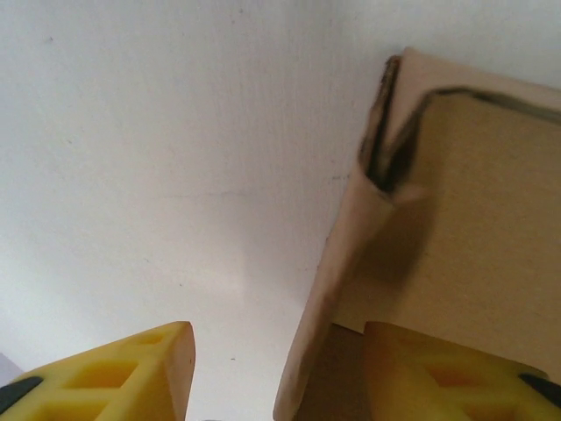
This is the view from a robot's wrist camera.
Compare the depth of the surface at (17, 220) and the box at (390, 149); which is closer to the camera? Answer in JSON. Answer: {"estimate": "box at (390, 149)"}
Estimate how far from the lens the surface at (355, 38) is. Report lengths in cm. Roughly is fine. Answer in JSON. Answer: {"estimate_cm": 7}
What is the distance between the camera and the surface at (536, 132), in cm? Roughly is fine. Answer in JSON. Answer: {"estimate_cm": 6}
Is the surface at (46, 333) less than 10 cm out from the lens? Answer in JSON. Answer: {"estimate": false}
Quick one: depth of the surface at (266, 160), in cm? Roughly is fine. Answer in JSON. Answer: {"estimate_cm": 9}
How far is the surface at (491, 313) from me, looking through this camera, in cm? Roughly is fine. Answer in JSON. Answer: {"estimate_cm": 9}
